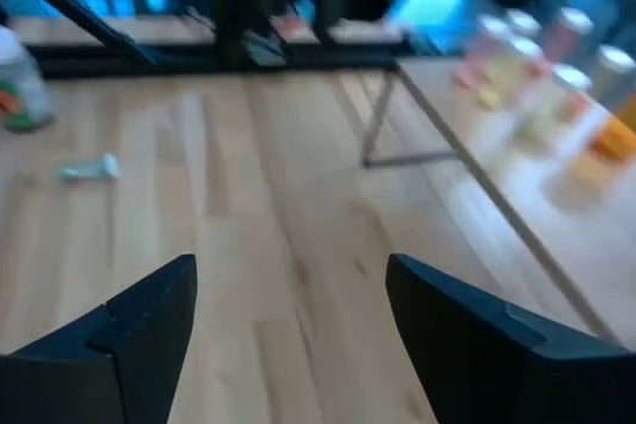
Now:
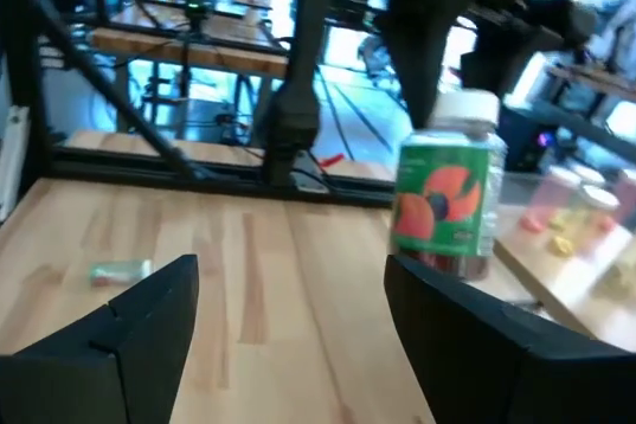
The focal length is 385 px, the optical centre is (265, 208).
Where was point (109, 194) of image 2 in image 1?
[63, 92]
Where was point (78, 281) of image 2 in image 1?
[51, 183]
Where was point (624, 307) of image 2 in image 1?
[525, 152]
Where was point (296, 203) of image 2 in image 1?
[254, 73]
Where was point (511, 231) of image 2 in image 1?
[444, 88]
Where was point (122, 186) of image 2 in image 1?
[74, 80]
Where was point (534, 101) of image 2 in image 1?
out of view
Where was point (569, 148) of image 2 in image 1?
out of view
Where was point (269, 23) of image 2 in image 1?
out of view
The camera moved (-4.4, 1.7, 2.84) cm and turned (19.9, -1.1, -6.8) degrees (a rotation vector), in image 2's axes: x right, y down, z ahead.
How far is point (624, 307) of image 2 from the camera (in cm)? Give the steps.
Same point in image 1: (525, 152)
Lens distortion: small
Corrected for the turn = (525, 152) rotated by (-19.9, 1.1, 6.8) degrees = (539, 320)
Shift in x = 539 - 624 = -85 px
Pixels from centre = 539 - 265 = 274 px
Depth = (focal length * move right - pixels from centre * move ahead) / shift = (385 * (-4.4) - 274 * 2.84) / (-85) = (-1694 - 778.16) / (-85) = -2472.16 / (-85) = 29.1 cm
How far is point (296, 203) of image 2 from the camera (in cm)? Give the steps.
Same point in image 1: (254, 73)
Lens distortion: small
Corrected for the turn = (254, 73) rotated by (-19.9, 1.1, 6.8) degrees = (269, 212)
Shift in x = 269 - 296 = -27 px
Pixels from centre = 269 - 265 = 4 px
Depth = (focal length * move right - pixels from centre * move ahead) / shift = (385 * (-4.4) - 4 * 2.84) / (-27) = (-1694 - 11.36) / (-27) = -1705.36 / (-27) = 63.2 cm
